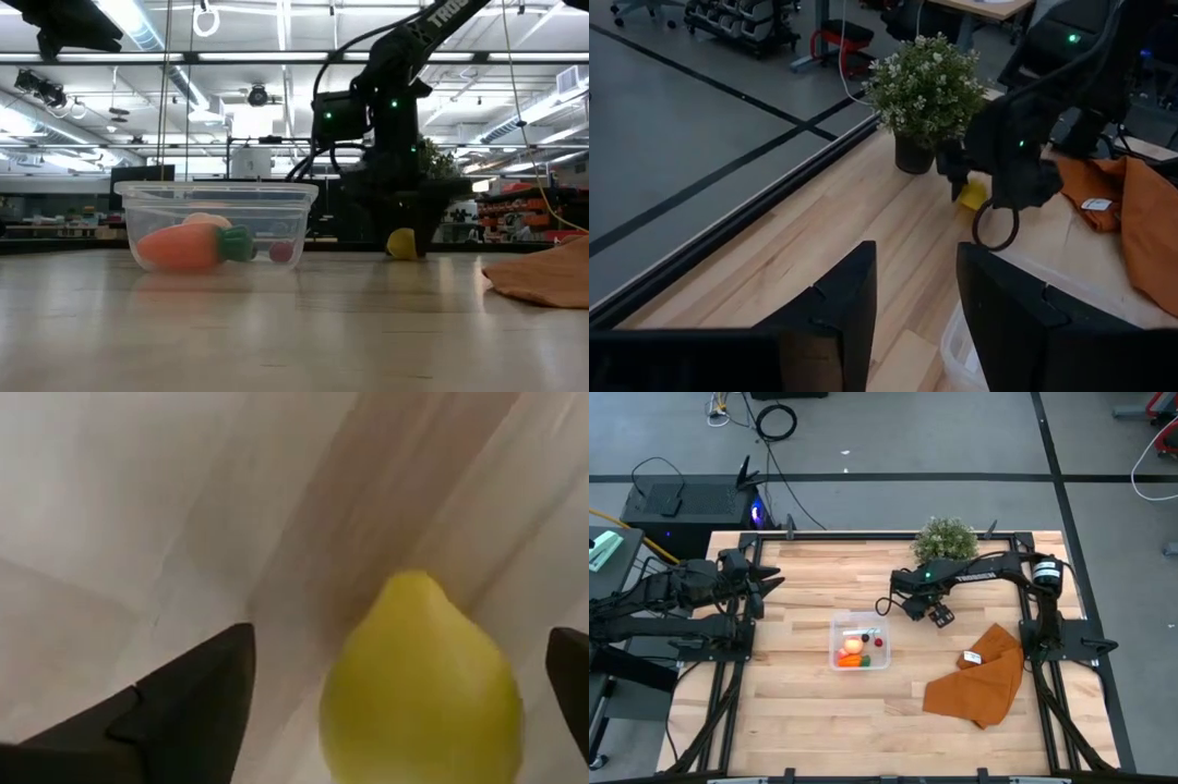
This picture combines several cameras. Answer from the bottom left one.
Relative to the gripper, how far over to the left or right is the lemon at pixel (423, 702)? 0.003 metres right
